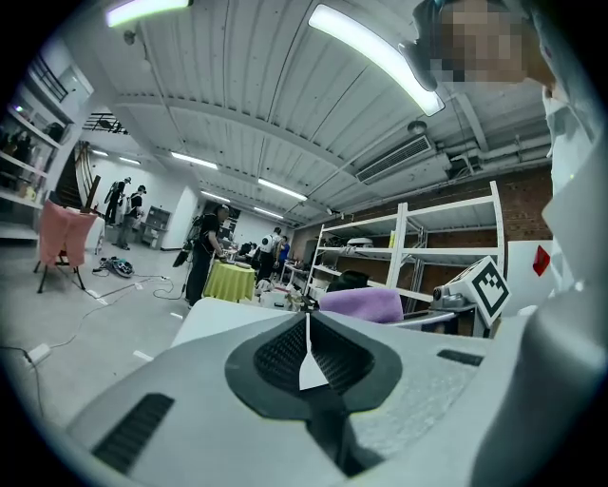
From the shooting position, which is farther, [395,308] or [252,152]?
[252,152]

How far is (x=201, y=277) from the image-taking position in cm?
176.1

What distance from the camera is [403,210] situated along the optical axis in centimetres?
149.4

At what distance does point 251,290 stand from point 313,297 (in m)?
1.553

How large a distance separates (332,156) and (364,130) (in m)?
0.710

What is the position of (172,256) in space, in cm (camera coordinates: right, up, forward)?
(-414.8, -45.6, 353.0)

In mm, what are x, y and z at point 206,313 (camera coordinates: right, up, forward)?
(-379, -276, 455)

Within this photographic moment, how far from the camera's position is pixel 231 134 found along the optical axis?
220.5cm

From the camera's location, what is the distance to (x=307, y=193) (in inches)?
160.53

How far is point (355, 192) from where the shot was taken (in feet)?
10.765

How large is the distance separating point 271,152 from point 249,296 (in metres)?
2.704

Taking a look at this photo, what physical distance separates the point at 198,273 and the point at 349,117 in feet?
9.631

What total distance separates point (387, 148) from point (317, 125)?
1083 mm

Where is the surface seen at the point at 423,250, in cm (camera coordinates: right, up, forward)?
(115.7, -8.7, 117.8)

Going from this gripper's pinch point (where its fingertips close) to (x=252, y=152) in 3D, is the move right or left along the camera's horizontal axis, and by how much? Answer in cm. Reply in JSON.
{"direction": "left", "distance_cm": 115.3}

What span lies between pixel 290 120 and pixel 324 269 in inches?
104.02

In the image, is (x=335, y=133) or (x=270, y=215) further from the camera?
(x=270, y=215)

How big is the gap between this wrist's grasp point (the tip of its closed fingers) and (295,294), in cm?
294.5

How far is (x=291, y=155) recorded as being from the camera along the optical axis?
257.7 centimetres

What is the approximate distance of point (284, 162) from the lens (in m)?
2.848

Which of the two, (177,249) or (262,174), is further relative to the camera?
(177,249)

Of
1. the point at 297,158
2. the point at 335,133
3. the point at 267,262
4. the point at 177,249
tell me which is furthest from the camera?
the point at 177,249

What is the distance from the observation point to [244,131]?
83.24 inches

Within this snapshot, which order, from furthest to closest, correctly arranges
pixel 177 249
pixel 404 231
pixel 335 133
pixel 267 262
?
pixel 177 249 > pixel 267 262 > pixel 335 133 > pixel 404 231

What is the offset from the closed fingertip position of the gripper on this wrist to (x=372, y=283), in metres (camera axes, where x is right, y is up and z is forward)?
(0.834, -0.473, 1.548)

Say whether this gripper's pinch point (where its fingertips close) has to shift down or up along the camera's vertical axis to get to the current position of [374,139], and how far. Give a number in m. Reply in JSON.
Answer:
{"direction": "up", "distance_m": 1.520}

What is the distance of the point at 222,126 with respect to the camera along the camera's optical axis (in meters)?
2.011
